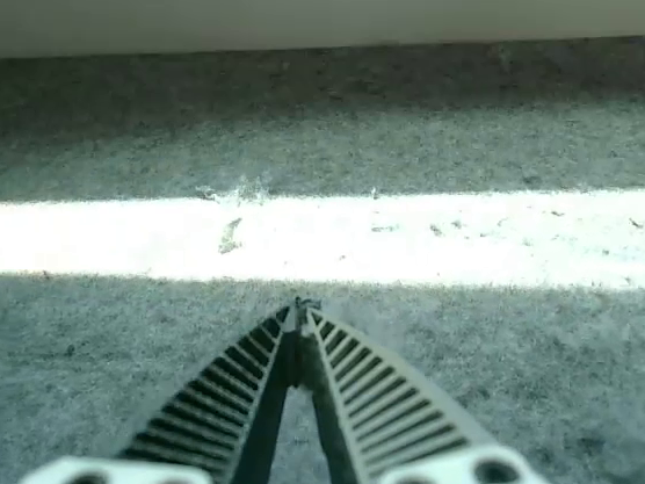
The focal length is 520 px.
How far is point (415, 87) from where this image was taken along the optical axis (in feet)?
1.303

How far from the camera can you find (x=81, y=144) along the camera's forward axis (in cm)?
37.2

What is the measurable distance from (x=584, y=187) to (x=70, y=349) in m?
0.299

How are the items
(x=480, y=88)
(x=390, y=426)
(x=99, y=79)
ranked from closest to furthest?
(x=390, y=426)
(x=480, y=88)
(x=99, y=79)

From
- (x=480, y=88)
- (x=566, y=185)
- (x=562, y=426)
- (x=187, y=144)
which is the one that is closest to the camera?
(x=562, y=426)

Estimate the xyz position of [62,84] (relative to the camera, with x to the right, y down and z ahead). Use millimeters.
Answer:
(-211, -128, 428)

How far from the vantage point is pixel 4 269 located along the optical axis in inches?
11.70

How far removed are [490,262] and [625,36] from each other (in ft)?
0.944

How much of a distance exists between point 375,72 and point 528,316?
0.242 m

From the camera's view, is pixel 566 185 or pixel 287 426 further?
pixel 566 185

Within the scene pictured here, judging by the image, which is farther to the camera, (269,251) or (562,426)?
(269,251)

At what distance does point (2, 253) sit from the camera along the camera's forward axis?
0.306m

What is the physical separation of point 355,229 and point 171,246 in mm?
106

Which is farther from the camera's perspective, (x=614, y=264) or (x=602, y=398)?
(x=614, y=264)

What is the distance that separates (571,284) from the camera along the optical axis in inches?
10.51

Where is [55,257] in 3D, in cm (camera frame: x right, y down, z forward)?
(-15.2, 0.8, 30.1)

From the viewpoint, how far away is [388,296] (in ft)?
0.882

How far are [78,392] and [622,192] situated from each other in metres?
0.313

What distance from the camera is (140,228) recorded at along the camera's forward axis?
1.026 feet

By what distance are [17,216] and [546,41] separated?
1.369 ft

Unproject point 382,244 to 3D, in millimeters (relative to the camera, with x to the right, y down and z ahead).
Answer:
(34, 1, 293)

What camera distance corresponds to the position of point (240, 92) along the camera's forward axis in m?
0.407

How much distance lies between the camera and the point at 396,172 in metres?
0.333
